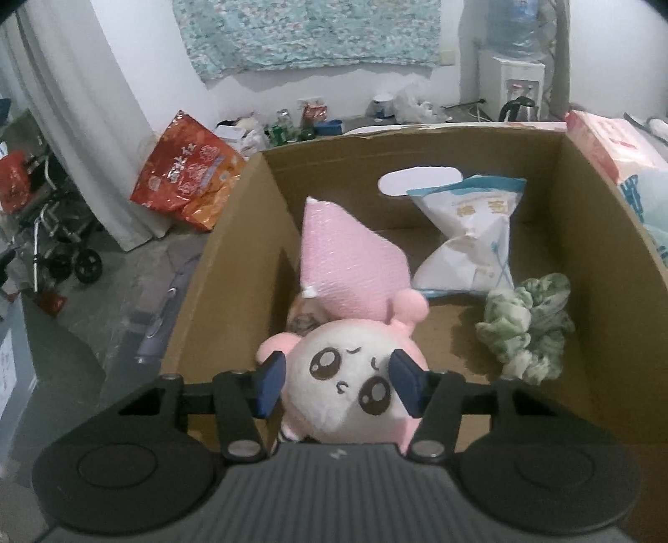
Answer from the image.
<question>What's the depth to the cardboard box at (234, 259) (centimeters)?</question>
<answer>Depth: 19.0 cm.</answer>
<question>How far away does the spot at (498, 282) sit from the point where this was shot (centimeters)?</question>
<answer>Estimated at 21.8 cm.</answer>
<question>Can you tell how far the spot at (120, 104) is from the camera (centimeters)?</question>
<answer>It's 84.5 cm away.</answer>
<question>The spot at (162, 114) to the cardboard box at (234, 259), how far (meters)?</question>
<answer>Estimated: 1.294 m.</answer>
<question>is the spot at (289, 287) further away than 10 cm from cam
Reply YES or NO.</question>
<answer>YES</answer>
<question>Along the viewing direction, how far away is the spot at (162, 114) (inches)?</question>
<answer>40.8 in, roughly.</answer>
